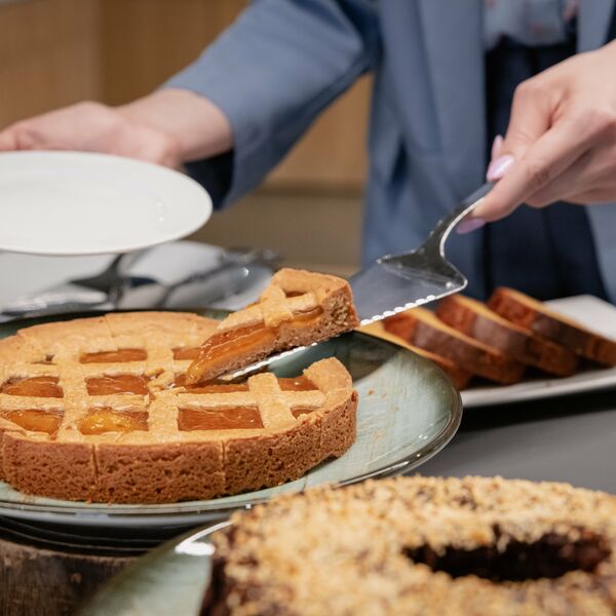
How much is the distance from the spot at pixel (490, 114) to the metal cake server at (402, 278)? approximately 0.34 m
Which is the more distant of the spot at pixel (589, 273) and the metal cake server at (402, 278)? the spot at pixel (589, 273)
Give the 3D distance separating the slice of loaf cake at (506, 336) and the spot at pixel (589, 273). approximately 0.25 m
What's farther from the viewpoint: the slice of loaf cake at (506, 336) or the spot at pixel (490, 114)? the spot at pixel (490, 114)
Could you estimate how far the spot at pixel (286, 85) is from the camera? approximately 1.26 m
